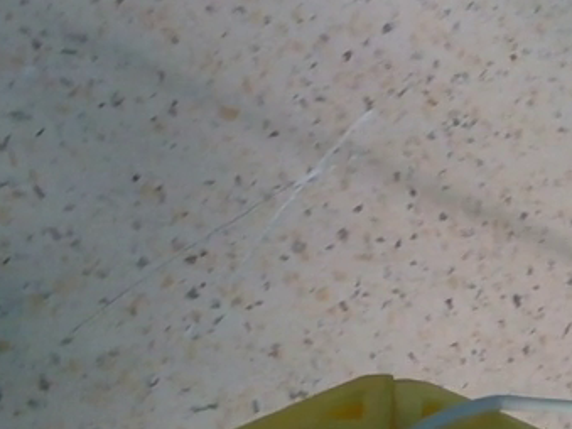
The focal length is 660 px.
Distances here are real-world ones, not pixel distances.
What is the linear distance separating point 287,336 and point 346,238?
0.031 meters

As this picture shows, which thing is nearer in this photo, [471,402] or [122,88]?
[471,402]

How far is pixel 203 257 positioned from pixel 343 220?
4.1 cm

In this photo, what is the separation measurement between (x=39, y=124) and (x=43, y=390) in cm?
5.8

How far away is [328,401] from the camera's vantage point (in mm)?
83

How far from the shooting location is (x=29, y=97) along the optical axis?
155mm

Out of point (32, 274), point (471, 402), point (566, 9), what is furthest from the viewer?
point (566, 9)

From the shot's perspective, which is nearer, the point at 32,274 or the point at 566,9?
the point at 32,274

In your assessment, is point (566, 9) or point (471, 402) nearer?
point (471, 402)

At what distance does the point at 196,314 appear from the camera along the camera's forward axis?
0.164 m

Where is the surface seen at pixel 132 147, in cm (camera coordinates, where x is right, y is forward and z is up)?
(-3.6, 16.3, 1.6)

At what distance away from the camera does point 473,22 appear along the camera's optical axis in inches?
8.54

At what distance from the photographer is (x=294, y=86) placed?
18.4cm

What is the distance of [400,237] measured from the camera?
19.2cm

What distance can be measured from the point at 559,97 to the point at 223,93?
13.0 centimetres

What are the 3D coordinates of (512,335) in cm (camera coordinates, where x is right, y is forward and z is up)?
(7.2, 20.4, -3.9)

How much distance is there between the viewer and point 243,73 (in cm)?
17.8

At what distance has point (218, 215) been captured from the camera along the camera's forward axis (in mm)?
170

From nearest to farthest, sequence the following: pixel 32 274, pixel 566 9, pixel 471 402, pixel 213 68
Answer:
pixel 471 402 → pixel 32 274 → pixel 213 68 → pixel 566 9

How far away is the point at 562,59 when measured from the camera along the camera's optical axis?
9.21 inches

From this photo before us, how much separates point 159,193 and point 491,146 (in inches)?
4.36

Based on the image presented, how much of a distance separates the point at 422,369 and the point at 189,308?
0.070 meters

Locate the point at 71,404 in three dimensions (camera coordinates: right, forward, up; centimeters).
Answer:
(-4.5, 15.0, -4.0)
